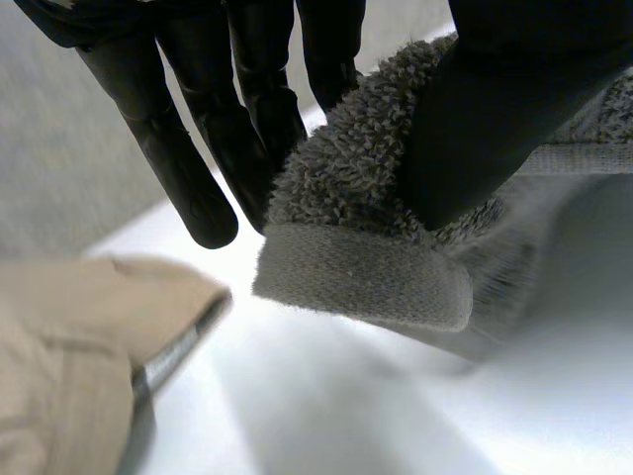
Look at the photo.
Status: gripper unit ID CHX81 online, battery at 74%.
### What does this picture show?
A black robotic hand holds a grey terry-cloth towel above a white surface, with a blurry beige piece of fabric nearby.

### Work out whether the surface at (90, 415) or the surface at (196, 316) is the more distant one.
the surface at (196, 316)

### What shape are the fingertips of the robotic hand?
Rounded

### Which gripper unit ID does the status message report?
CHX81

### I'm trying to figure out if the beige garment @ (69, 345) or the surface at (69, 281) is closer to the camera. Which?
the beige garment @ (69, 345)

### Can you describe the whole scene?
A black robotic hand reaches in from the top of the view and grips a fuzzy grey towel with a flat woven band along its edge. Beneath it is a bright white surface, with out-of-focus beige fabric at the lower left. A blurry greyish floor-like area is visible at the upper left.

